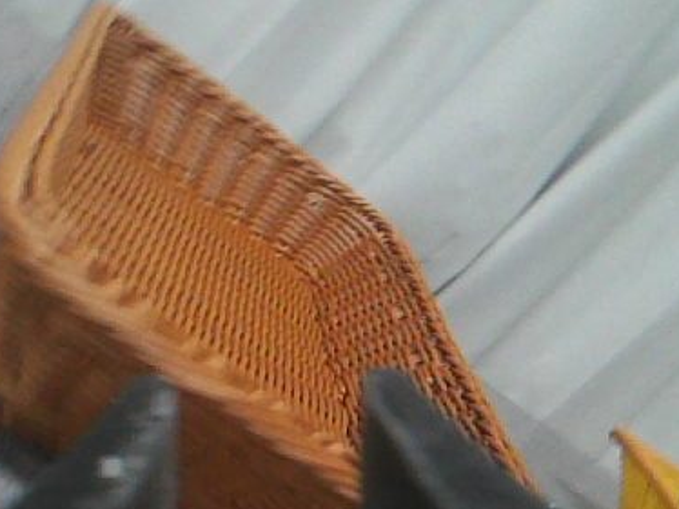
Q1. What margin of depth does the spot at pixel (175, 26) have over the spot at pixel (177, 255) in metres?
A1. About 0.176 metres further away.

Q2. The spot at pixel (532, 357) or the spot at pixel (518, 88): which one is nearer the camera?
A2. The spot at pixel (518, 88), it seems.

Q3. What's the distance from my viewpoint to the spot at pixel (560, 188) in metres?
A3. It's about 0.690 metres away.

